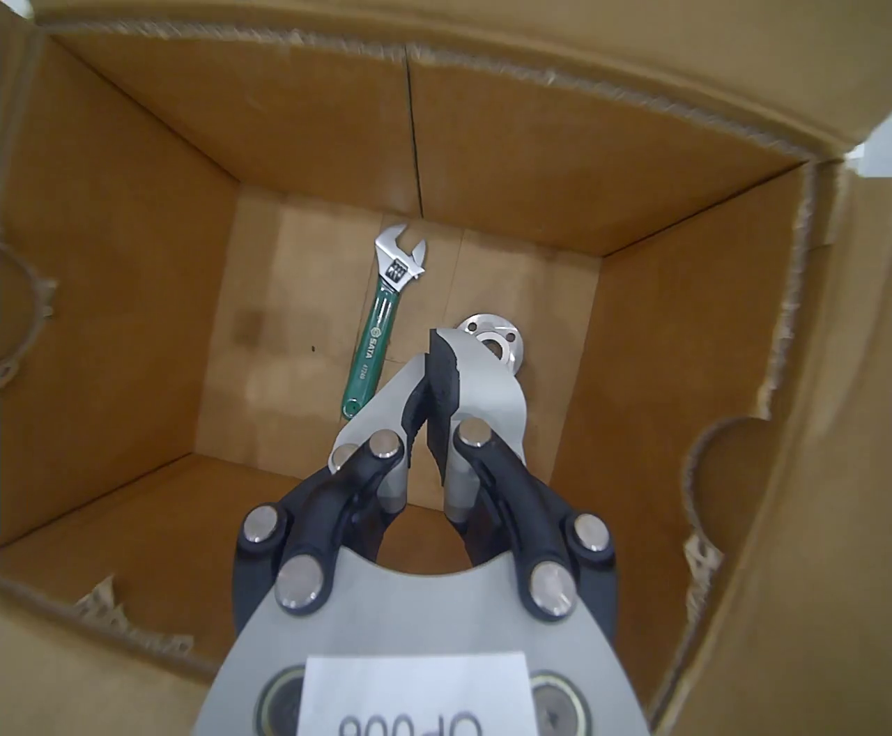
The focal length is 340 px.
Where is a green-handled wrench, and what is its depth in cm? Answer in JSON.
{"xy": [382, 317], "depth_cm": 25.4}
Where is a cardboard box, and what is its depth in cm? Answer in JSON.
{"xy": [557, 139], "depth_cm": 13.0}
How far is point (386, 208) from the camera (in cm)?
25.2
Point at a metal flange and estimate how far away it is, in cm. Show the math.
Pixel: (488, 330)
Edge pixels: (472, 315), (523, 358)
Span in pixels = sqrt((523 - 472)^2 + (358 - 315)^2) = 67 px
Physical span: about 5.2 cm
Depth = focal length * physical span / span in pixels = 340 * 5.2 / 67 = 26.4 cm
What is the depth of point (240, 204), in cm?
26.2
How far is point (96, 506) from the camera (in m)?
0.180
